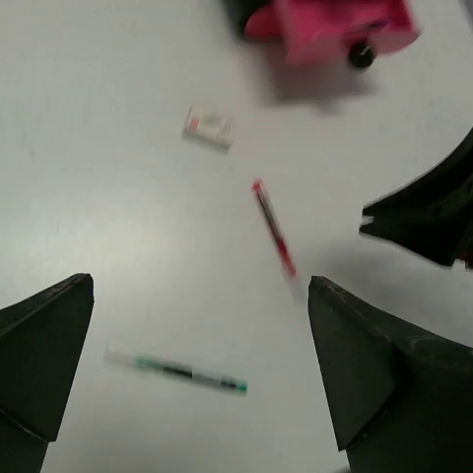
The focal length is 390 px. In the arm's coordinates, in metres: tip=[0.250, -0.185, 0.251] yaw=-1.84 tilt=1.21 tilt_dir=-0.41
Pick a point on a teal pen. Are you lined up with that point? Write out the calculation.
Teal pen: at (177, 371)
Where the gripper would land if lowered straight down: (121, 328)
Gap right in the picture ≈ 0.057 m
Gap up in the picture ≈ -0.039 m
Picture right, in the arm's axes = (cos(yaw), sin(yaw)) = (cos(-1.84), sin(-1.84)) = (-0.266, -0.964)
Picture up, in the arm's axes = (-sin(yaw), cos(yaw)) = (0.964, -0.266)
Move = gap right × picture right + gap up × picture up = 0.057 × (-0.266, -0.964) + (-0.039) × (0.964, -0.266) = (-0.053, -0.045) m
New position = tip + move = (0.250, -0.185) + (-0.053, -0.045) = (0.197, -0.230) m
Length of the move = √((-0.053)² + (-0.045)²) = 0.070 m
Lined up (within 0.02 m)? 0.070 ≥ 0.02, so no
